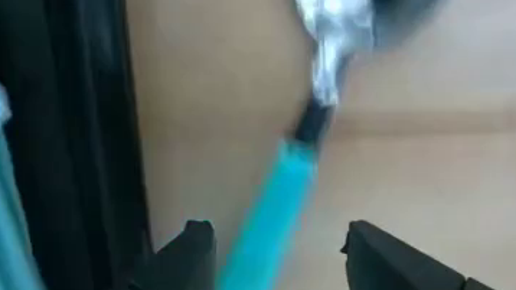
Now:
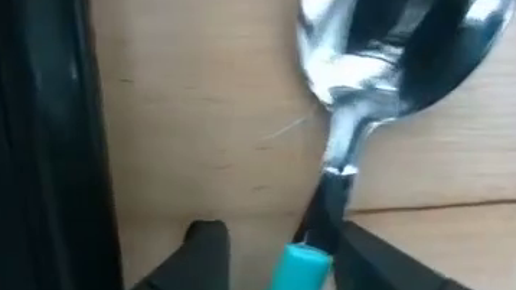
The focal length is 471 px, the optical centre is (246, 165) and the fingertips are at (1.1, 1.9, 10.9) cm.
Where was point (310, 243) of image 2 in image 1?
[300, 150]
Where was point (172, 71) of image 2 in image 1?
[189, 4]
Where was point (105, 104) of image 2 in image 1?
[131, 35]
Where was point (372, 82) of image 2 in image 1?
[351, 19]
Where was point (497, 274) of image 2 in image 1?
[460, 191]
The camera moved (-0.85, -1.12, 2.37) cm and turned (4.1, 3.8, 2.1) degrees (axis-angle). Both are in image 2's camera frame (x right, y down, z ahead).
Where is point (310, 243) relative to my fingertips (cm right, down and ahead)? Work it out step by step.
Match in image 1: (300, 150)
Lens distortion: small
Corrected for the turn = (300, 150) rotated by (-4.1, -3.8, -2.1) degrees = (269, 182)
Parallax in y = 182 - 243 = -61 px
Pixels from centre = 182 - 165 = 17 px
Depth = (focal length × move down - pixels from centre × move ahead) / parallax = (471 × (-1.12) - 17 × 2.37) / (-61) = (-527.52 - 40.29) / (-61) = -567.81 / (-61) = 9.3 cm
Right of the camera = (x - centre x) × depth / focal length = (310 - 246) × 9.3 / 471 = 1.3 cm
Down from the camera = (y - centre y) × depth / focal length = (243 - 165) × 9.3 / 471 = 1.5 cm
Offset = (right, down, depth) - fingertips = (1.3, 1.5, 9.3) - (1.1, 1.9, 10.9) = (0.2, -0.4, -1.6) cm
Between the fingers? yes
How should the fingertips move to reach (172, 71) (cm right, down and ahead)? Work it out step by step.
Match in image 1: (189, 4)
Lens distortion: small
Corrected for the turn = (189, 4) rotated by (-4.1, -3.8, -2.1) degrees = (153, 42)
Parallax in y = 42 - 71 = -29 px
Pixels from centre = 42 - 165 = -123 px
Depth = (focal length × move down - pixels from centre × move ahead) / parallax = (471 × (-1.12) - (-123) × 2.37) / (-29) = (-527.52 - (-291.51)) / (-29) = -236.01 / (-29) = 8.1 cm
Right of the camera = (x - centre x) × depth / focal length = (172 - 246) × 8.1 / 471 = -1.3 cm
Down from the camera = (y - centre y) × depth / focal length = (71 - 165) × 8.1 / 471 = -1.6 cm
Offset = (right, down, depth) - fingertips = (-1.3, -1.6, 8.1) - (1.1, 1.9, 10.9) = (-2.4, -3.5, -2.8) cm
Between the fingers? no
